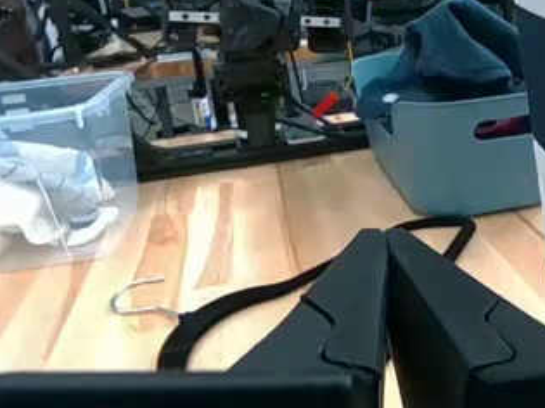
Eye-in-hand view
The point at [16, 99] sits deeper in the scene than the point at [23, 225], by 12.5 centimetres.
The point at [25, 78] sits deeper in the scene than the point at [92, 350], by 25.6 centimetres.
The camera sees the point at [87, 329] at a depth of 45.6 centimetres.
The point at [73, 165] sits 51.7 centimetres from the camera.
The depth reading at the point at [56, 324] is 46.8 centimetres.
